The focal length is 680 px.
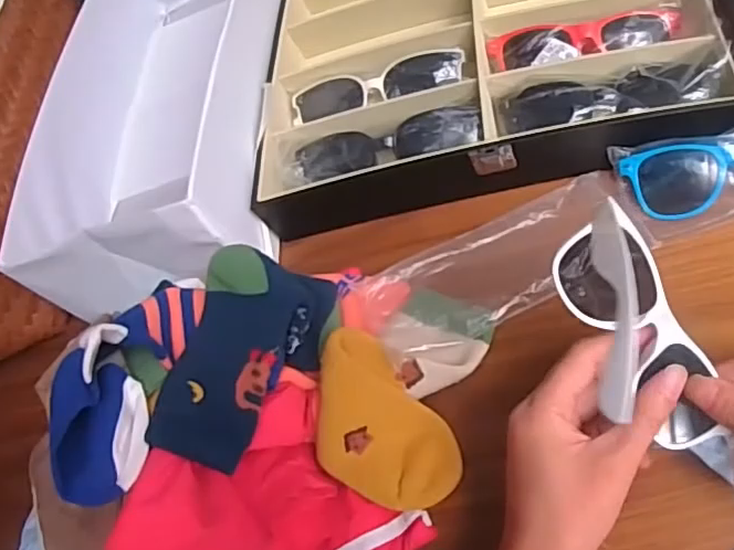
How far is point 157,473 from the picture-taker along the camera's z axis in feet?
1.175

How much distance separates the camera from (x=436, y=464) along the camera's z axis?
1.267 ft

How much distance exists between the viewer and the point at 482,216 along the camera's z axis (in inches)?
17.44

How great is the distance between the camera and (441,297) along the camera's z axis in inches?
16.28

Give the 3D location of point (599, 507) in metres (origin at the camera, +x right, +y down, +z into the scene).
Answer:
(0.105, 0.110, 0.293)

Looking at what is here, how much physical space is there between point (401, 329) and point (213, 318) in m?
0.113

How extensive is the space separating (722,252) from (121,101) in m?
0.580

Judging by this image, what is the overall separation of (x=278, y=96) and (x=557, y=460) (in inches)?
14.22

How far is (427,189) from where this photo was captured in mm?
668

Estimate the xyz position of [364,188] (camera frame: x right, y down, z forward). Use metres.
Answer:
(-0.005, -0.086, 0.692)

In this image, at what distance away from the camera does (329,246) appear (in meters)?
0.487

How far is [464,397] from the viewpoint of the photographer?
1.322 ft

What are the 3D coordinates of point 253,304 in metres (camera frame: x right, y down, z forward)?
(-0.066, 0.016, 0.394)

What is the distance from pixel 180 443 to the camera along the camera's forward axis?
368mm

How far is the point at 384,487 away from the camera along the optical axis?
0.384m
